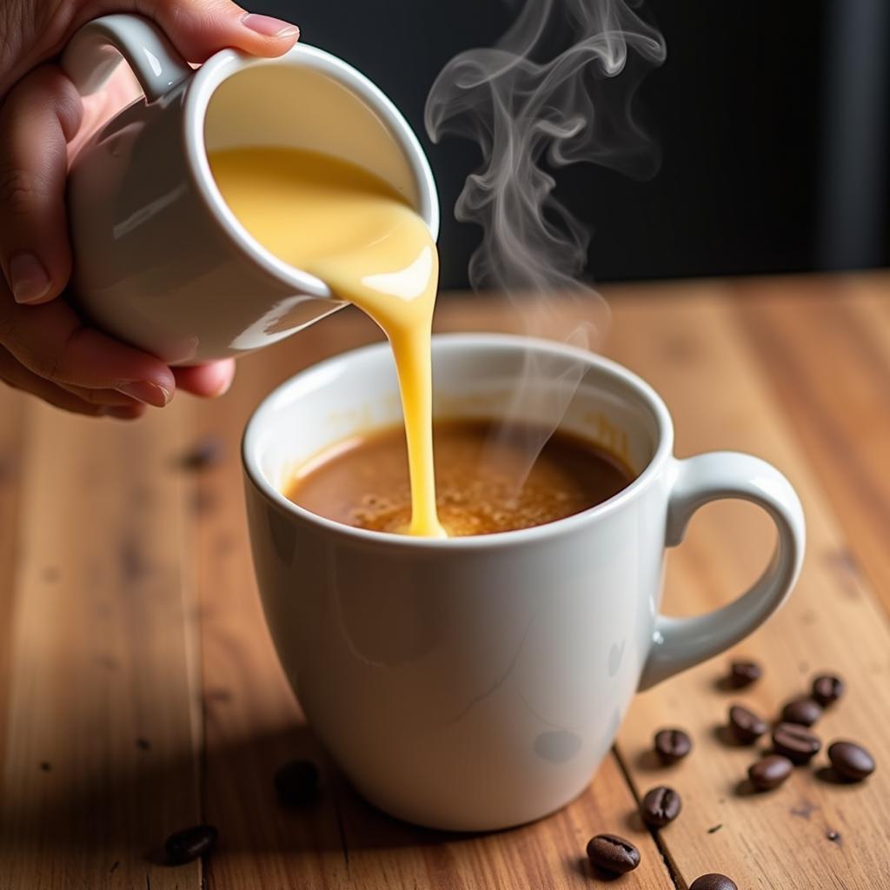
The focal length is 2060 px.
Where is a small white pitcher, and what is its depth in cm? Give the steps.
Location: (180, 205)
Edge pixels: (95, 320), (329, 56)
Size in pixels = √((329 - 95)² + (320 - 56)²) = 353 px
Physical size ≈ 7.0 cm
Distance = focal length × physical size / size in pixels = 2060 × 7.0 / 353 = 40.8 cm
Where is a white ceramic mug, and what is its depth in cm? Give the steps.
Location: (488, 610)
Edge pixels: (279, 641), (800, 517)
Size in pixels = √((800 - 279)² + (641 - 517)²) = 536 px
Physical size ≈ 10.9 cm
Distance = focal length × physical size / size in pixels = 2060 × 10.9 / 536 = 41.9 cm
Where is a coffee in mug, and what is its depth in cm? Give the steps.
Location: (461, 477)
Edge pixels: (285, 488), (632, 472)
Size in pixels = √((632 - 285)² + (488 - 472)²) = 347 px
Physical size ≈ 7.9 cm
Distance = focal length × physical size / size in pixels = 2060 × 7.9 / 347 = 46.9 cm
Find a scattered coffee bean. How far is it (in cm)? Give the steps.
Location: (613, 853)
Edge pixels: (587, 845), (639, 863)
Size in pixels = √((639 - 587)² + (863 - 845)²) = 55 px
Physical size ≈ 1.1 cm
Distance = focal length × physical size / size in pixels = 2060 × 1.1 / 55 = 41.2 cm
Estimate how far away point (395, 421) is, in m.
0.487
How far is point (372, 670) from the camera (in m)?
0.413
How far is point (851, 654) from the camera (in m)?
0.484
